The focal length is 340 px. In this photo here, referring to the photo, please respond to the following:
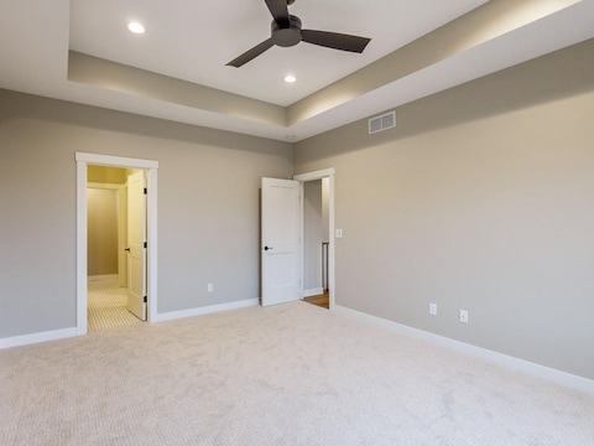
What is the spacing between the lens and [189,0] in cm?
269

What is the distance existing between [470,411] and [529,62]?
2.88 m

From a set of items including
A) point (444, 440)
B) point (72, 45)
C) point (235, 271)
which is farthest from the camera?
point (235, 271)

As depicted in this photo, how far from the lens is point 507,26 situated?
244cm

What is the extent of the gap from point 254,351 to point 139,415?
4.23 feet

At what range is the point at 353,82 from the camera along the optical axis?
12.6 ft

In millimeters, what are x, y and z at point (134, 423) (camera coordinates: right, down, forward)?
(-1061, 1313, 2309)

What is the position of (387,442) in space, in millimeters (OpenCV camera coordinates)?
(549, 1315, 2011)

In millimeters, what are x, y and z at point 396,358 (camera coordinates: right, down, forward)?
(977, 1319, 3265)

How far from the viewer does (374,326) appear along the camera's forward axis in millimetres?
4314

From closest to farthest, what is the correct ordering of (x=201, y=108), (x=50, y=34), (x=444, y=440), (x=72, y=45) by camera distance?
(x=444, y=440) < (x=50, y=34) < (x=72, y=45) < (x=201, y=108)

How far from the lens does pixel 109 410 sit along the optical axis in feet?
8.10

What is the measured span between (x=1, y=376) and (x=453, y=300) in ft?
13.7

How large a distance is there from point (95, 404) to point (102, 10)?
303 cm

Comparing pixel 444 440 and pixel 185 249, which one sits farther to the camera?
pixel 185 249

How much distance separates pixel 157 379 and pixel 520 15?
3.99 metres

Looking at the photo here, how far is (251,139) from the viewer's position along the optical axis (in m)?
5.42

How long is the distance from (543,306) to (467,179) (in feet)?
4.42

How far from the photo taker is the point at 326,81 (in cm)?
410

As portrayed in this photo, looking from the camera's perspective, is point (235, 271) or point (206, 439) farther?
point (235, 271)

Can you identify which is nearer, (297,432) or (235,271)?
(297,432)

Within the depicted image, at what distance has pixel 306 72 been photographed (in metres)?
3.88

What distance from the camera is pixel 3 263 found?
3.76 meters
